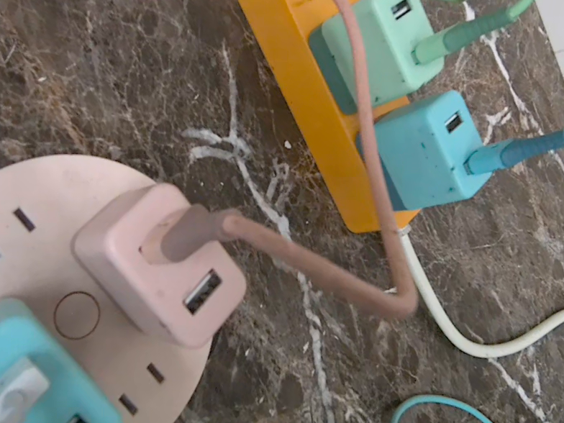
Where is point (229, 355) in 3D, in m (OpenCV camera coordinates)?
(-0.024, 0.060, 0.219)

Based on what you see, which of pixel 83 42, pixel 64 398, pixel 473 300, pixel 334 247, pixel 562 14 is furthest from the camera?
pixel 562 14

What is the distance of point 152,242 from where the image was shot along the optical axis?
0.122 m

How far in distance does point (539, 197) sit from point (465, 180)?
0.700ft

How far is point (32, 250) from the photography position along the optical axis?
15.0 cm

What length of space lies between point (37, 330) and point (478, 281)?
0.934 ft

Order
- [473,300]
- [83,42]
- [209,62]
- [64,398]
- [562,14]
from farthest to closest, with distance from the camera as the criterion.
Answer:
[562,14]
[473,300]
[209,62]
[83,42]
[64,398]

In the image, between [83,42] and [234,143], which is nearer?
[83,42]

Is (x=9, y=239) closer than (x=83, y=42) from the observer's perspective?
Yes

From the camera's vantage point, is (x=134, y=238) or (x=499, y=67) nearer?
(x=134, y=238)

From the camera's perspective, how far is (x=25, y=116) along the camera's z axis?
177 mm

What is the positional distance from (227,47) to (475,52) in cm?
20.4

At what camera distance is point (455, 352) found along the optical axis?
0.308 m

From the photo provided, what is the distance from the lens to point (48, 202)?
15.4 centimetres

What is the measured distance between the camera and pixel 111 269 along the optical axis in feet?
0.406

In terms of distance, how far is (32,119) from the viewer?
0.179 metres

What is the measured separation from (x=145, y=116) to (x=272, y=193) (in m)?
0.070

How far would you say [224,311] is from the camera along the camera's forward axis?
0.137 m

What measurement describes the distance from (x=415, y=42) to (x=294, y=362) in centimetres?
14.8

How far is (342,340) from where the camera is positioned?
25.8cm

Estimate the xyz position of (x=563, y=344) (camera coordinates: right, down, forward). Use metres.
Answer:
(0.212, 0.094, 0.379)

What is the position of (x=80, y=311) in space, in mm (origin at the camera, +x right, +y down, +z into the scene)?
(-67, 31, 158)

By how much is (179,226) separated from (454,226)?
0.248 metres
